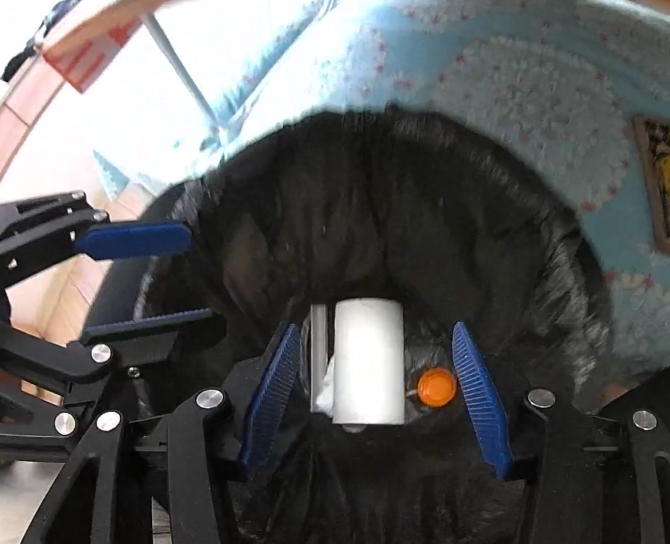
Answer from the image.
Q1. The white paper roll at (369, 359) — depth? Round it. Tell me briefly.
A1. It's roughly 11 in from the lens.

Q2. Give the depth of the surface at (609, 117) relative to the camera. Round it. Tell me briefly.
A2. The surface at (609, 117) sits about 11 in away.

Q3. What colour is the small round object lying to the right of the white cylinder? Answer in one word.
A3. Orange

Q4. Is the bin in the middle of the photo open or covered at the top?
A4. It is open at the top.

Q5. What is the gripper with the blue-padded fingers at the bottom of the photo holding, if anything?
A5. It does not appear to be holding anything.

